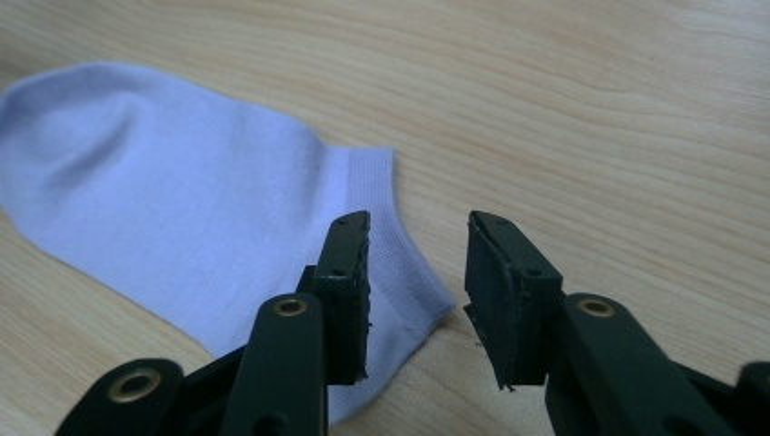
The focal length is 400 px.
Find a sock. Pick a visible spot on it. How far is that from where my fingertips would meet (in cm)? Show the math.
Where the fingertips would meet: pixel (415, 240), depth ≈ 11.2 cm
Sock: pixel (175, 188), depth ≈ 14.9 cm
Forward = object depth − fingertip depth = 14.9 − 11.2 = 3.7 cm
Right of the fingertips ≈ -8.8 cm
Down from the fingertips ≈ -1.8 cm
Straight-line distance = √(forward² + right² + down²) = √(3.7² + (-8.8)² + (-1.8)²) = 9.7 cm
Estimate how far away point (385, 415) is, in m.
0.113
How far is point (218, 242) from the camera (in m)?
0.139
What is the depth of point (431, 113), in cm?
16.1
